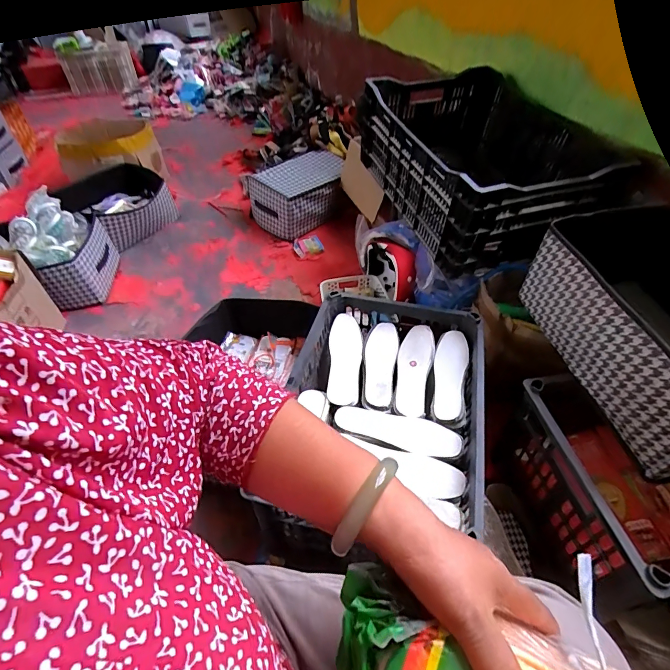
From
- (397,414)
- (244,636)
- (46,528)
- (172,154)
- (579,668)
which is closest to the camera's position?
(46,528)

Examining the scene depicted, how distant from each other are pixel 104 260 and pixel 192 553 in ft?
4.912

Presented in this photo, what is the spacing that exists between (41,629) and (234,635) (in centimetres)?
9.6

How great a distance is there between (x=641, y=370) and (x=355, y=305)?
529mm

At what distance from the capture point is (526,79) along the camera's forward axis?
1.054m

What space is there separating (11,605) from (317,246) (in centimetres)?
142.8

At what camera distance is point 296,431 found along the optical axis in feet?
0.962

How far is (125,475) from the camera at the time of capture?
0.737 feet

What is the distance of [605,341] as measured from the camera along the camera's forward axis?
60.5 cm

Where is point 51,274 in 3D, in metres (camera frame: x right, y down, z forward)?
(-0.909, -0.194, 1.244)

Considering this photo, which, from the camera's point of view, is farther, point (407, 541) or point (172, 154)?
point (172, 154)

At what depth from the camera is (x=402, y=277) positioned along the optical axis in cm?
113.2

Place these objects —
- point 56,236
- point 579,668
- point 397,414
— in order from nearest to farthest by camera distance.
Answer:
point 579,668
point 397,414
point 56,236

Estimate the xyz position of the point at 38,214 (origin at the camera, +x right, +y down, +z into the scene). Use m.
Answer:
(-1.043, -0.423, 1.366)

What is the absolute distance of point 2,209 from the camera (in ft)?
6.152

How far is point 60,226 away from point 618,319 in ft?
5.407

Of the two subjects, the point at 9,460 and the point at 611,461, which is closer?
the point at 9,460

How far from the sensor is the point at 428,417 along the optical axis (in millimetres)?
725

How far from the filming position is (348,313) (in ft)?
2.957

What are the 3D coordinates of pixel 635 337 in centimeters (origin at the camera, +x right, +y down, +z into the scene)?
(43.1, 0.4, 55.7)

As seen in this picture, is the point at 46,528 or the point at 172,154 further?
the point at 172,154

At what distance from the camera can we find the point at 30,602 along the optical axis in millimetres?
142

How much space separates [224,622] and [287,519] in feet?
1.422
